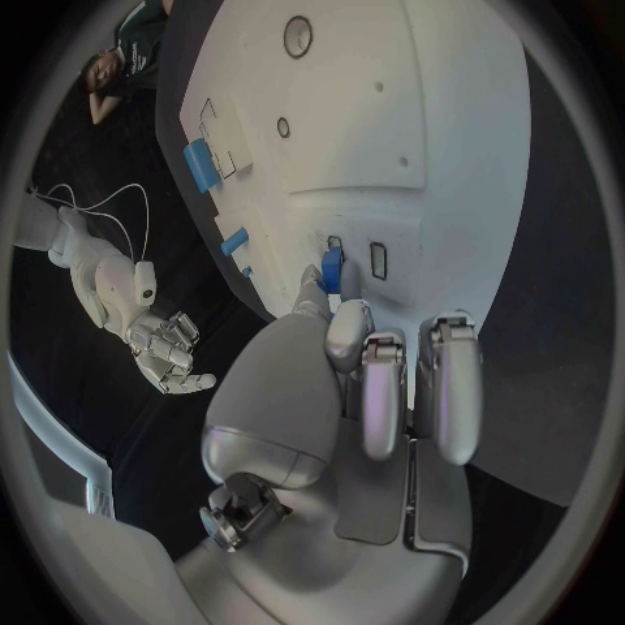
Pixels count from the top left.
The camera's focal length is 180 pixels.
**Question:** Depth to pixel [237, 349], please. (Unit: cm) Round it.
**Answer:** Approx. 84 cm.

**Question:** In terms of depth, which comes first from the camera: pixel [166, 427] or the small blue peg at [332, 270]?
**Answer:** The small blue peg at [332, 270].

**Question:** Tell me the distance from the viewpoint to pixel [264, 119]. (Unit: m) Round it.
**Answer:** Approx. 0.10 m.

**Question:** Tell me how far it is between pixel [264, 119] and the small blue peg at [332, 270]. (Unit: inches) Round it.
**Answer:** Approx. 4 in.

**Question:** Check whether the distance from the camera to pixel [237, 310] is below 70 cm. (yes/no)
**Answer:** No.

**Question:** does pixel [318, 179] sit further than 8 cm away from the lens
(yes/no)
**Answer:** Yes.

